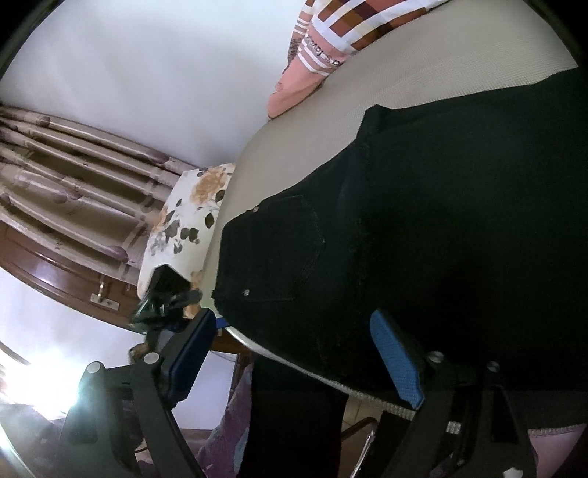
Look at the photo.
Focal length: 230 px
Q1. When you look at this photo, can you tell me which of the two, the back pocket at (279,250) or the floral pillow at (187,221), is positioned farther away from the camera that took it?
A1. the floral pillow

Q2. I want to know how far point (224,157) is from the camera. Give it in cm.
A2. 110.2 cm

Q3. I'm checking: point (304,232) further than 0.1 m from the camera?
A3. yep

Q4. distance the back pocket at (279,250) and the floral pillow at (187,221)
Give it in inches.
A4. 25.4 in

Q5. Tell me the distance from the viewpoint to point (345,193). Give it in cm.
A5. 20.1 cm

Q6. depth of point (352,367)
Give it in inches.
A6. 5.5 in

